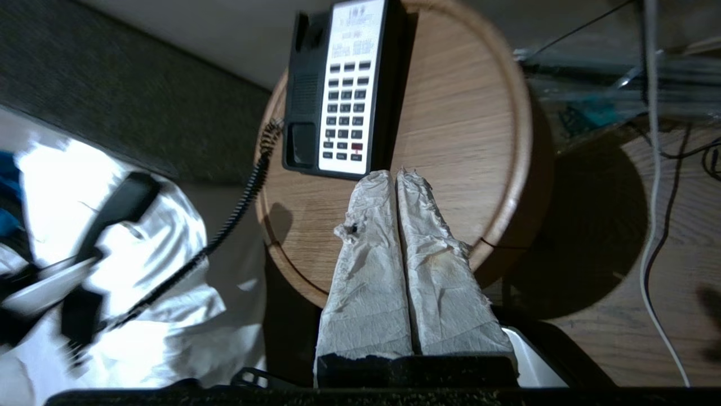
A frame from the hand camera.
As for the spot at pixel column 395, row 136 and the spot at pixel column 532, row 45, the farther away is the spot at pixel column 532, row 45.
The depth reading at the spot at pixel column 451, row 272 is 0.082 metres.
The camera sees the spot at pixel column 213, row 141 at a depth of 0.789 metres.
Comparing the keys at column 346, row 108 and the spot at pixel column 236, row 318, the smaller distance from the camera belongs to the keys at column 346, row 108.
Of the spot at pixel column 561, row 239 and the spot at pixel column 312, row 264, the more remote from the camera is the spot at pixel column 561, row 239.
